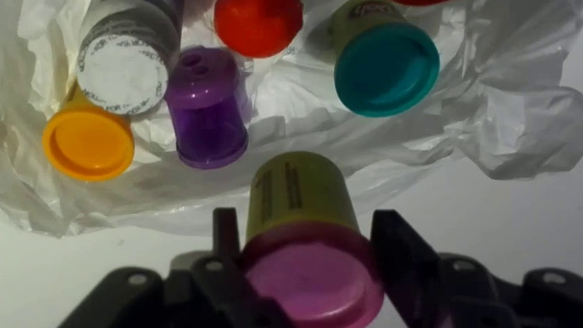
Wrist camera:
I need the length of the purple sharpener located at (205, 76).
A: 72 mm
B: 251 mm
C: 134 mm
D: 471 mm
A
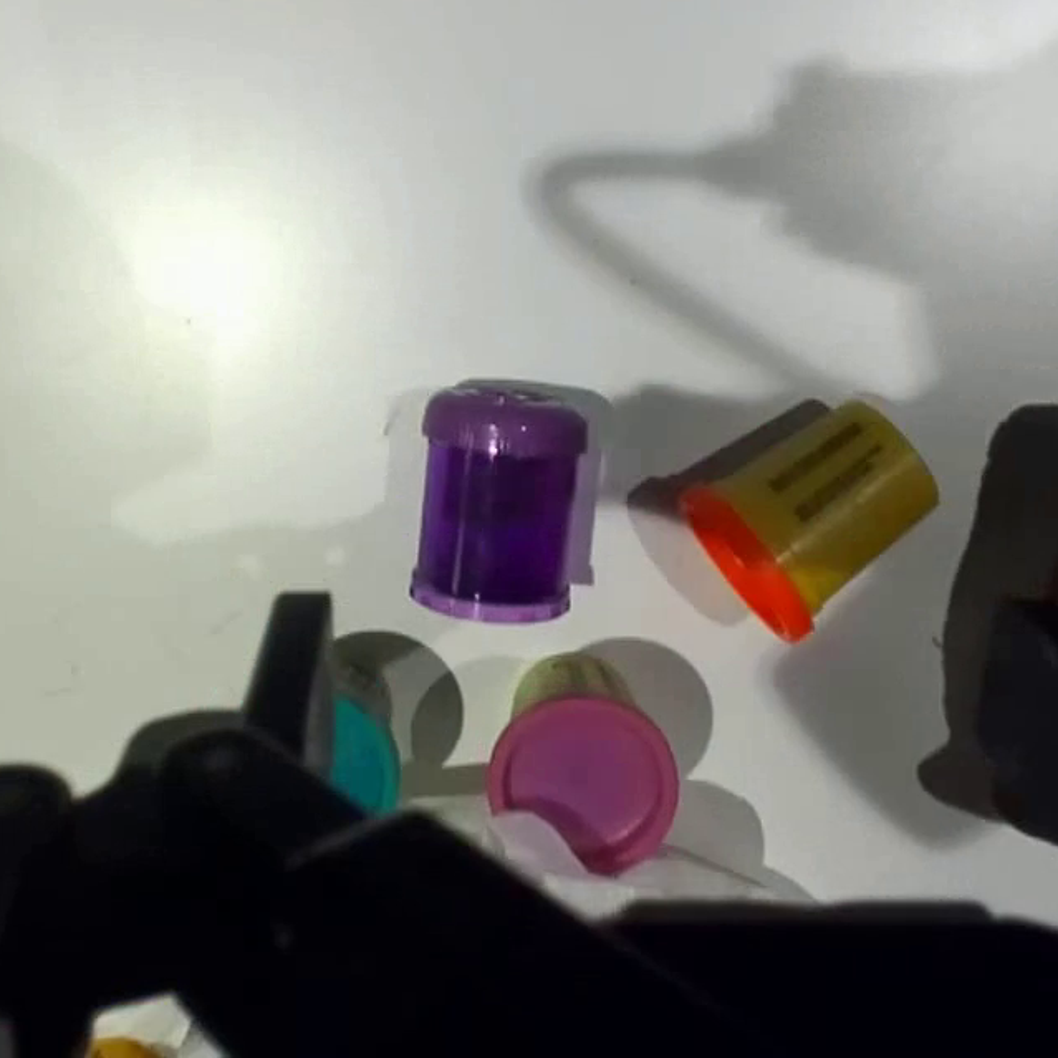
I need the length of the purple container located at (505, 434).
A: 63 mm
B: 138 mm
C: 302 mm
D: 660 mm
A
